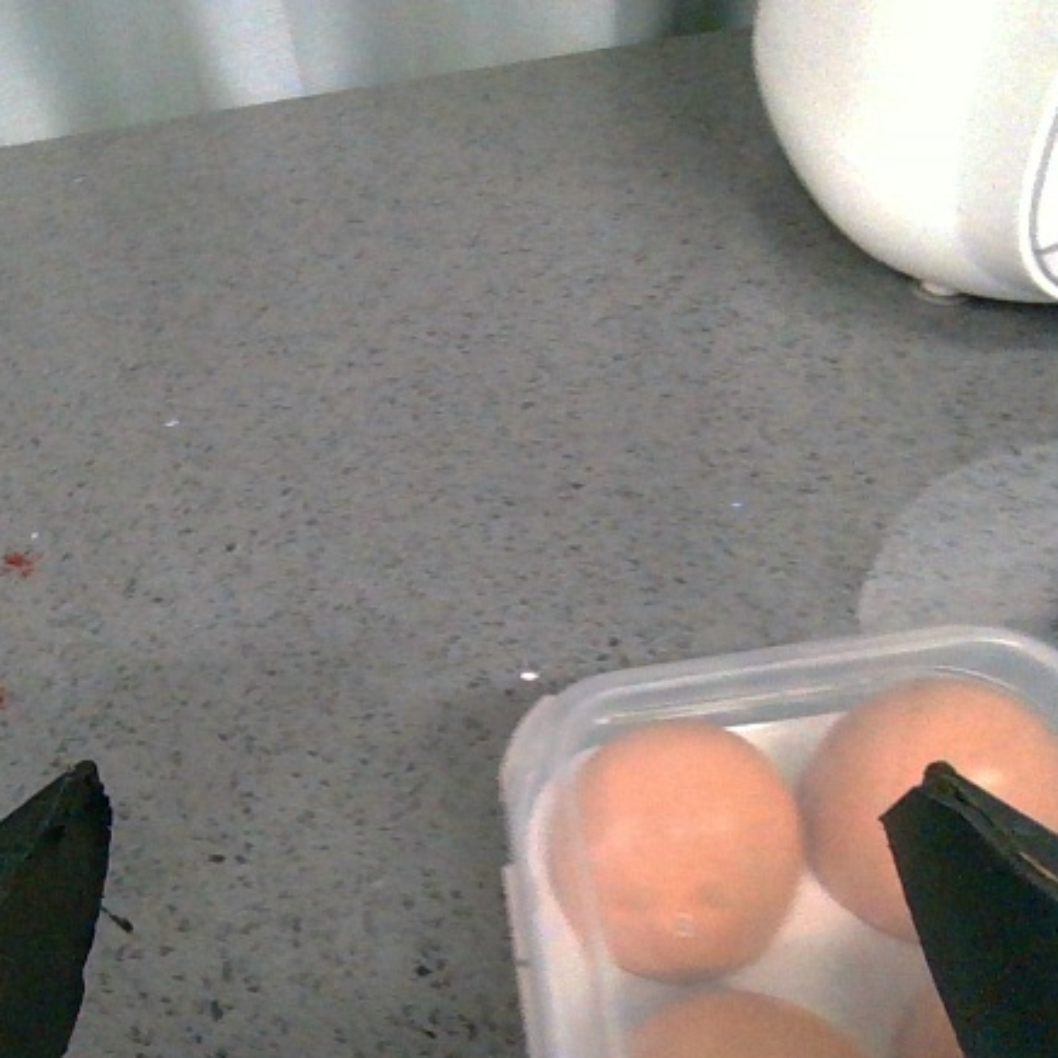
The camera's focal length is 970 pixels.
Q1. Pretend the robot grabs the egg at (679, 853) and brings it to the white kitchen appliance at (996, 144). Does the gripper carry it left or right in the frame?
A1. right

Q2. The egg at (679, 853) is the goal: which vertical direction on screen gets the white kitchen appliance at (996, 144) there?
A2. down

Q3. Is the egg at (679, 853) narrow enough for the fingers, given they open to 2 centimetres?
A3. no

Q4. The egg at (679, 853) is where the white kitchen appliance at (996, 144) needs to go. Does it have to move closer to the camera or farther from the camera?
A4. closer

